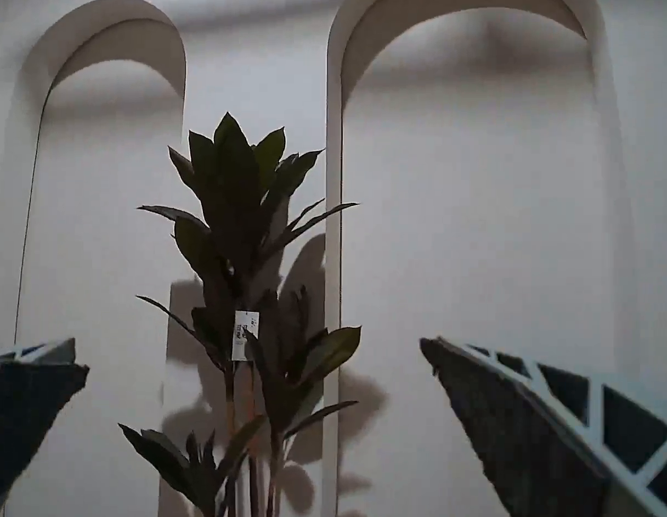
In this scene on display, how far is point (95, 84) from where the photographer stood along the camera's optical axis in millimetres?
2003

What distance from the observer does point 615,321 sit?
151.8 cm

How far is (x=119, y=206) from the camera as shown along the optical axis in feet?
6.255

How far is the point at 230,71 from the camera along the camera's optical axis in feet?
5.452

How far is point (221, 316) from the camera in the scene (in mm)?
1359

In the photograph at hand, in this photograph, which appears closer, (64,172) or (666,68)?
(666,68)

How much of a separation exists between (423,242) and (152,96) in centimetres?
115.1

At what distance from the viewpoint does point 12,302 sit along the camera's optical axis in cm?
193.3

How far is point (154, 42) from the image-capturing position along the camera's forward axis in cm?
195.4

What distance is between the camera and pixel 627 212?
1.395m

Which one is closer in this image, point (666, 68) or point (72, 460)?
point (666, 68)

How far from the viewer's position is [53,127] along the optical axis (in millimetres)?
2031

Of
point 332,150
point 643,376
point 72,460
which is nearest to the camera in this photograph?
point 643,376

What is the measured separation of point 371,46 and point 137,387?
142.5cm

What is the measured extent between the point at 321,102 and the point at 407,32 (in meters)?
0.441

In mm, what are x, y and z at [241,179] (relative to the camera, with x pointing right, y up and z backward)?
(-222, 191, -1295)

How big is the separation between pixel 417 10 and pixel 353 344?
113.1 centimetres

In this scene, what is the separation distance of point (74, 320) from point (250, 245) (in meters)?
0.946

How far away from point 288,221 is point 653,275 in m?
0.961

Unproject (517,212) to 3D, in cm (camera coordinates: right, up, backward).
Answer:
(55.0, 13.1, -161.2)

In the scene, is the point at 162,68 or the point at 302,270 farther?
the point at 162,68

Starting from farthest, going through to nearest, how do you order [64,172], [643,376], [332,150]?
[64,172] → [332,150] → [643,376]

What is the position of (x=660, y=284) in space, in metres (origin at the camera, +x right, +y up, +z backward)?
(0.818, -0.073, -1.341)
